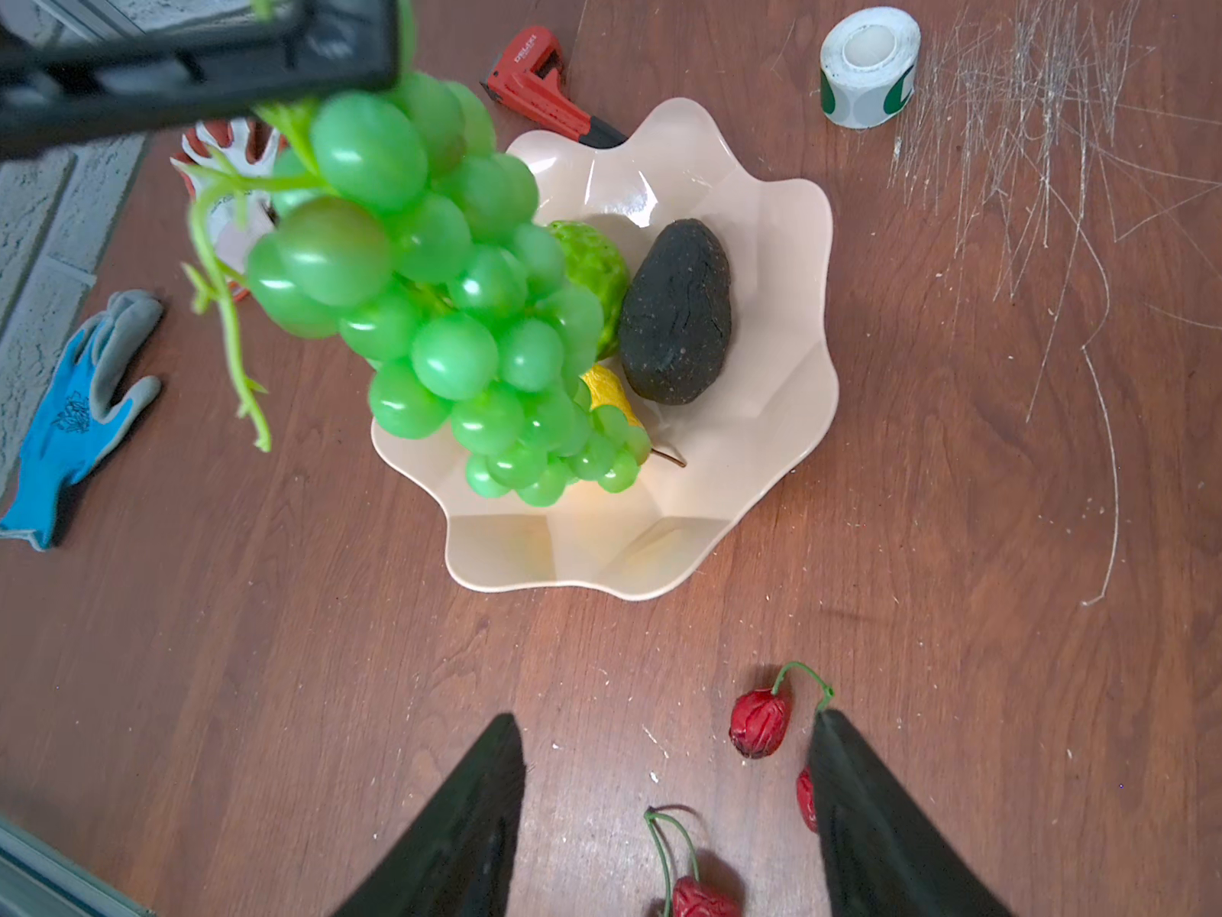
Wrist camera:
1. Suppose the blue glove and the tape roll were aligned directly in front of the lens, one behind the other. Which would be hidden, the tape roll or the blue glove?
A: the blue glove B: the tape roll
A
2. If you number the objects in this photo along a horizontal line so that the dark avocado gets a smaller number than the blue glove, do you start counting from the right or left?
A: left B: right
B
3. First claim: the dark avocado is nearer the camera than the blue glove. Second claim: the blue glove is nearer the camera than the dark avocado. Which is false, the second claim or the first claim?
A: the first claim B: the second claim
B
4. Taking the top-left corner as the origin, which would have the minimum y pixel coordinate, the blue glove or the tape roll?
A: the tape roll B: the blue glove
A
